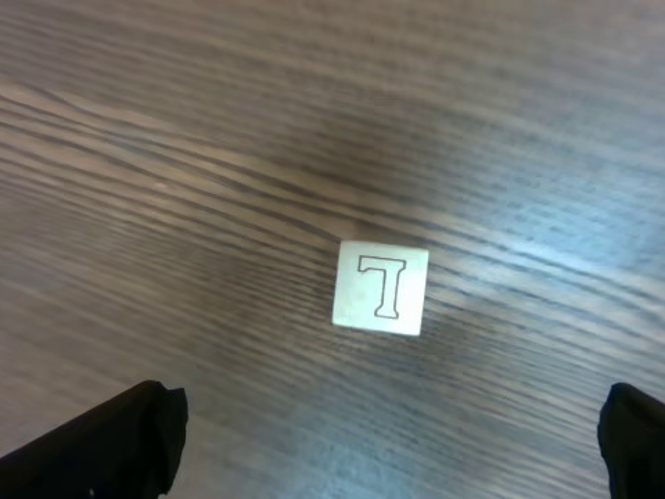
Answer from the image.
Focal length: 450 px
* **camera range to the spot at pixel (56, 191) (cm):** 21.2
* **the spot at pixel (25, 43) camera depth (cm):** 21.4
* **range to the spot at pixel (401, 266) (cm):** 15.0
